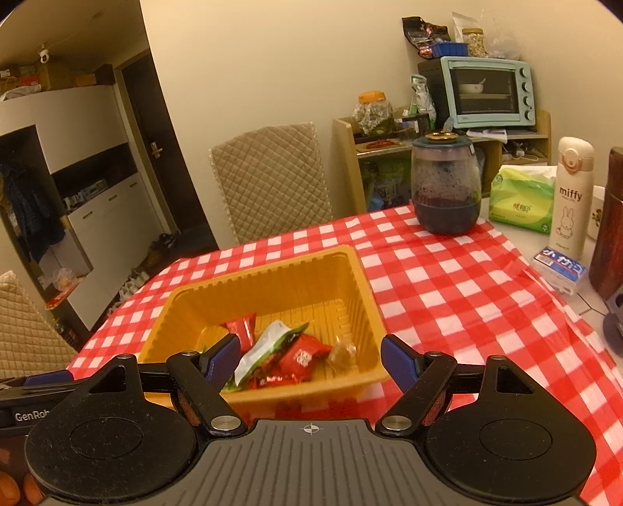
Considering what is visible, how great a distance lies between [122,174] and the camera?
247.2cm

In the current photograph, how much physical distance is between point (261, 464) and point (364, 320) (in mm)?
249

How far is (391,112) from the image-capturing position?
103.3cm

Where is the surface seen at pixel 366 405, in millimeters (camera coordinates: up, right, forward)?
(-133, 54, 259)

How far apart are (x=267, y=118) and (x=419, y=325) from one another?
1199 mm

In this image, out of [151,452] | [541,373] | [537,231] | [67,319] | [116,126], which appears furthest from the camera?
[116,126]

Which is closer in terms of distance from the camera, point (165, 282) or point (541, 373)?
point (541, 373)

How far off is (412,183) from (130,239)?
8.978 ft

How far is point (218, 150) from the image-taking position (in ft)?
3.443

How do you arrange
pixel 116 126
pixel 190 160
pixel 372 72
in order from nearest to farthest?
pixel 372 72 → pixel 190 160 → pixel 116 126

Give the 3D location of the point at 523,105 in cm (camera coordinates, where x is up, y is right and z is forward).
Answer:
(69.8, 90.4, 84.3)

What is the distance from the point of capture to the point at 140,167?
2643 mm

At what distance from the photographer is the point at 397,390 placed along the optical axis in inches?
10.33

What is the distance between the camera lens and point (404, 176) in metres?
1.317

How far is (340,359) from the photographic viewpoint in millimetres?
301

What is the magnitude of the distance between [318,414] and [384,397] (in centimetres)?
6.7

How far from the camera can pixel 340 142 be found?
3.758ft

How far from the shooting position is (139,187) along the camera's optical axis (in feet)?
8.638

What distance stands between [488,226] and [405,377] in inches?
18.62

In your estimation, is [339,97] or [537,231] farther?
[339,97]

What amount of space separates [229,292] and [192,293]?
0.058m

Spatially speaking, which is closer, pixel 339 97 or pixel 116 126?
pixel 339 97

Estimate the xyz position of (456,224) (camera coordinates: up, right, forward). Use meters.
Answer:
(0.076, 0.245, 0.444)
